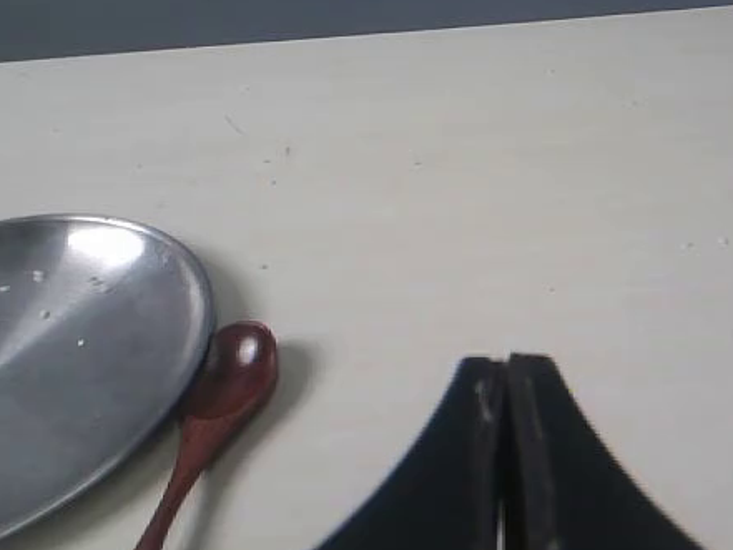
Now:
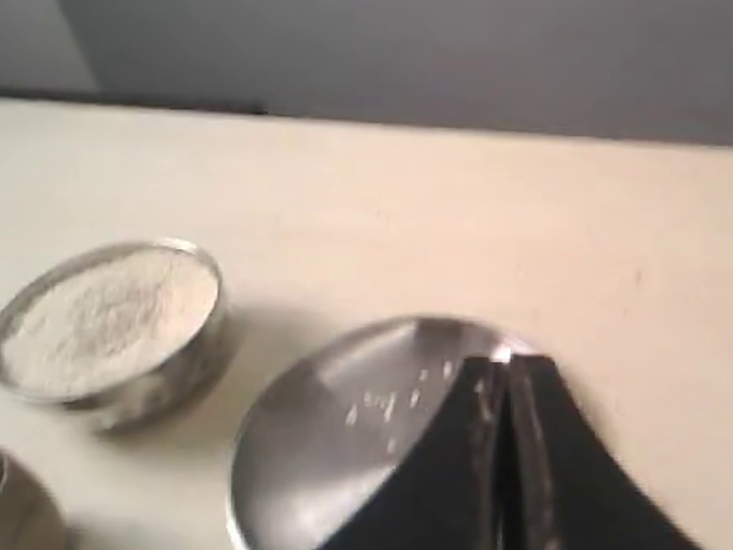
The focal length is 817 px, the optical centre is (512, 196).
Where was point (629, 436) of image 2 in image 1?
[280, 290]
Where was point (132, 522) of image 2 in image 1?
out of view
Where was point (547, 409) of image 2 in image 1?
on the gripper
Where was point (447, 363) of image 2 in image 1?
[38, 264]
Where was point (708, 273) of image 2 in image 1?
[366, 137]
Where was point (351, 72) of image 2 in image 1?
out of view
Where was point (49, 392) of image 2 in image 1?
out of view
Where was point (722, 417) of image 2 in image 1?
[386, 252]
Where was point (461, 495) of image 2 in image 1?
on the gripper
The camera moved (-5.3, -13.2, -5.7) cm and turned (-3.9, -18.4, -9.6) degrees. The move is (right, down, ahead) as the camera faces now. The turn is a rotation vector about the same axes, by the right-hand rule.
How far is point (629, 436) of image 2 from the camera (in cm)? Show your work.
Match in image 1: (280, 290)
Lens distortion: small
With the camera's turn undone = (280, 290) rotated by (3.9, 18.4, 9.6) degrees = (540, 215)
Parallax in y = 215 - 436 = -221 px
Pixels from centre = 215 - 196 = 19 px
Depth = (focal length × move down - pixels from centre × move ahead) / parallax = (817 × (-13.2) - 19 × (-5.7)) / (-221) = (-10784.4 - (-108.3)) / (-221) = -10676.1 / (-221) = 48.3 cm
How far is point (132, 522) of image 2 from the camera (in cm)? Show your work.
Match in image 1: out of view, so can't triangulate
Depth ≈ 46.4 cm
